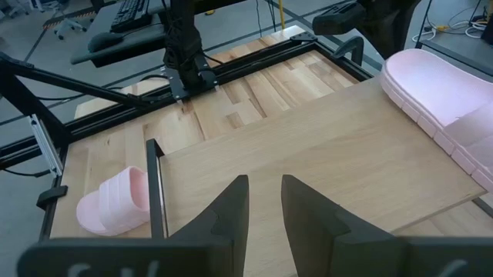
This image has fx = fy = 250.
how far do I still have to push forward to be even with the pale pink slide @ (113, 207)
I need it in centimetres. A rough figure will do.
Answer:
Approximately 26 cm.
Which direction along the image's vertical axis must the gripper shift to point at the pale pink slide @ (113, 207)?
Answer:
Down, in its own frame.
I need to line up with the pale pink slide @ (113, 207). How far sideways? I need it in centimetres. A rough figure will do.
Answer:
From here, 23 cm left.
